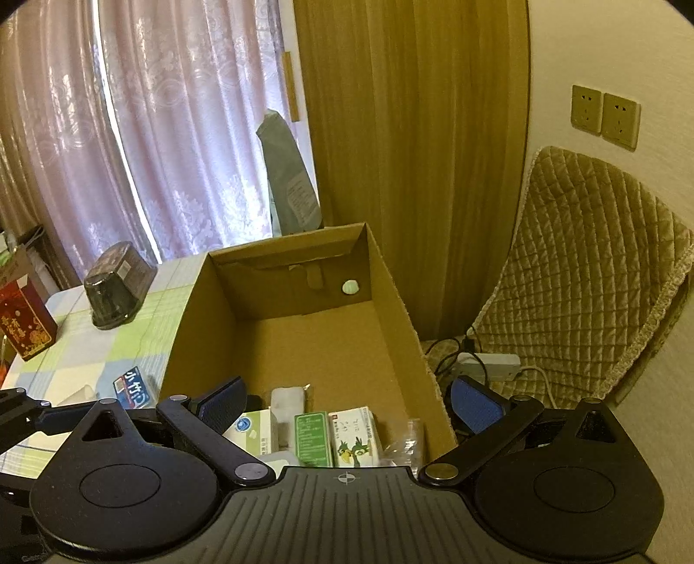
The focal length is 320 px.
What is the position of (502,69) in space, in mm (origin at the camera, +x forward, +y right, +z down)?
(504, 336, -495)

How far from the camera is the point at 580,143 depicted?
1.502 ft

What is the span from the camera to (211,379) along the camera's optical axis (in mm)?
332

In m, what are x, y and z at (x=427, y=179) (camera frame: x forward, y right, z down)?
(0.653, 0.177, -0.260)

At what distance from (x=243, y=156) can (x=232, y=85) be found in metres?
0.333

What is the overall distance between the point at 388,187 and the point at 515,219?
374mm

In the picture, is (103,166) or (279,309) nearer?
(279,309)

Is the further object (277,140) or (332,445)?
(277,140)

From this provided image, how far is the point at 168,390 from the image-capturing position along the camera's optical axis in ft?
0.783

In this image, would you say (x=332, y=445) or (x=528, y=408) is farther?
(x=332, y=445)

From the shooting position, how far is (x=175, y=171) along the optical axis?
4.148 feet

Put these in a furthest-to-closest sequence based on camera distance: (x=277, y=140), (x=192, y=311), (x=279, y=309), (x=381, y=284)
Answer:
(x=279, y=309)
(x=277, y=140)
(x=381, y=284)
(x=192, y=311)

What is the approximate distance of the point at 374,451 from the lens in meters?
0.262

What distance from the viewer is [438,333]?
97.6cm

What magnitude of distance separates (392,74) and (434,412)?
0.579 metres

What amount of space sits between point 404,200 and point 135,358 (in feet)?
1.997

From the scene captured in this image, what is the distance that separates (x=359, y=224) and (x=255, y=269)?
0.480 feet

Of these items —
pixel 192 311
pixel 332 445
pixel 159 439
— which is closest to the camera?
pixel 159 439

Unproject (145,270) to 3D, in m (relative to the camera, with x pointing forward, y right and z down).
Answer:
(0.587, -0.420, -0.063)

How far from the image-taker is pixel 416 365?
0.250 metres

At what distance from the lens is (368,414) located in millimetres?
290

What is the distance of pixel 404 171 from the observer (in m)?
0.633

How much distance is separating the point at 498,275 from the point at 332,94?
66.9cm
